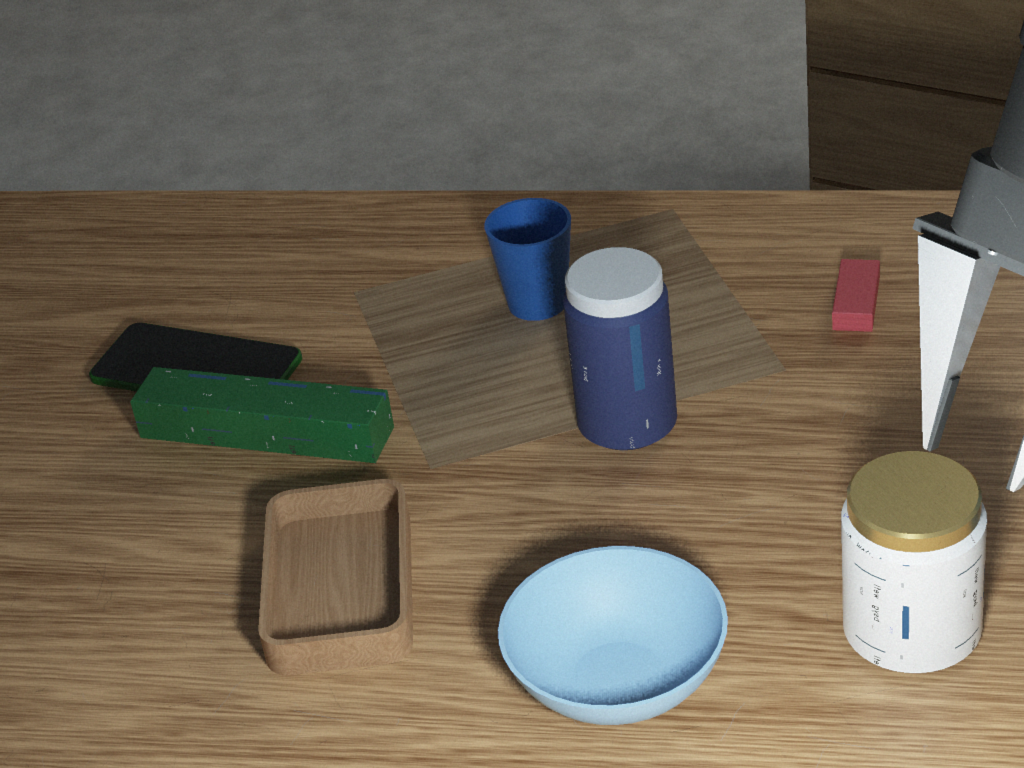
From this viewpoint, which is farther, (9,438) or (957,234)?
(9,438)

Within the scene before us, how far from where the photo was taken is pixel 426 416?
154.7 cm

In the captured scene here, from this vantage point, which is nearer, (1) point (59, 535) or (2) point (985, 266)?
(2) point (985, 266)

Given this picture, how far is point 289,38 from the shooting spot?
3627 millimetres

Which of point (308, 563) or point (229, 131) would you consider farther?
point (229, 131)

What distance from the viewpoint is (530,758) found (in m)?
1.270

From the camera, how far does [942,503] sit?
1238 millimetres

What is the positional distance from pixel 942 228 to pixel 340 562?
2.023ft

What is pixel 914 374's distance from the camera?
60.00 inches

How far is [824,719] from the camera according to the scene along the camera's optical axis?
1269mm

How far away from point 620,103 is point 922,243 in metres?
2.427

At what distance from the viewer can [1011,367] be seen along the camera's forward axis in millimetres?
1518

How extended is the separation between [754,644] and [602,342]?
0.239 m

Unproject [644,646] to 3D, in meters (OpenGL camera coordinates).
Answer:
(0.085, -0.168, -1.329)

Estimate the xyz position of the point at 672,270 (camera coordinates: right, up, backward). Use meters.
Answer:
(0.129, 0.091, -1.661)

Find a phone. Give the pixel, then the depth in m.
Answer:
(188, 355), 1.628 m

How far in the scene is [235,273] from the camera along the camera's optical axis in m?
1.727

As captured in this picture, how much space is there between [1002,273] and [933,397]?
27.18 inches
